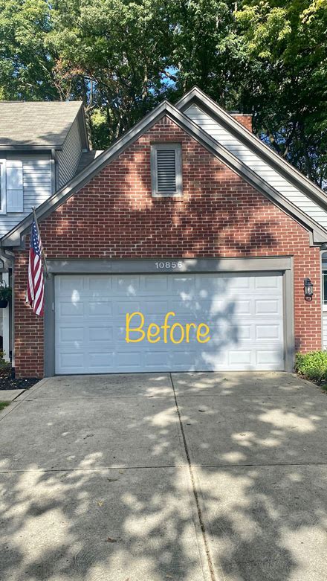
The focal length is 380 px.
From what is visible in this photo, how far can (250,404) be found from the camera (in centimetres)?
641

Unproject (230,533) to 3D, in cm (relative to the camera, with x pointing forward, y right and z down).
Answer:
(297, 52, 191)

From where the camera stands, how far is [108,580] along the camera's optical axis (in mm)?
2486

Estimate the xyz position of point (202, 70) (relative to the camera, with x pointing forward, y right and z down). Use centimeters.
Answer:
(2118, 212, -1197)

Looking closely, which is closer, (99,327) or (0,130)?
(99,327)

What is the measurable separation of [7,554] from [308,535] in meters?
2.27

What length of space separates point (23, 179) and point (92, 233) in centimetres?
435

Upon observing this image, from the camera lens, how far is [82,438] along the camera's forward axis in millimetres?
4983

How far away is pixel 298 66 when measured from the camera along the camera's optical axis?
1821cm

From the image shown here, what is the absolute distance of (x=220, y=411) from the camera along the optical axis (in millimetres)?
6000

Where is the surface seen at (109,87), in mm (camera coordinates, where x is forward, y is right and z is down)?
(25169, -3492, -13132)

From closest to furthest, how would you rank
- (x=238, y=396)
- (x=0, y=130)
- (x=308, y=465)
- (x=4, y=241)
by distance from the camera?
(x=308, y=465) → (x=238, y=396) → (x=4, y=241) → (x=0, y=130)

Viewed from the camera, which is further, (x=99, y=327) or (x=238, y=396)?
(x=99, y=327)

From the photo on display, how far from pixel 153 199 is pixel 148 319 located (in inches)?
114

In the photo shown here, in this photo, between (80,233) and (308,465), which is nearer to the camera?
(308,465)

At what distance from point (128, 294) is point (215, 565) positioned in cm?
706

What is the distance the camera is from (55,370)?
910 cm

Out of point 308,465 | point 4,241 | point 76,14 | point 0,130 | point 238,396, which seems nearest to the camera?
point 308,465

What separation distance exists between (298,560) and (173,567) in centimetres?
88

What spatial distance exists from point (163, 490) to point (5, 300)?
8.56m

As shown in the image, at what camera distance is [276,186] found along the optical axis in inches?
442

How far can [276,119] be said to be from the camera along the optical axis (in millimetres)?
23556

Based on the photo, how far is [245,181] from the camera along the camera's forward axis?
9.29m
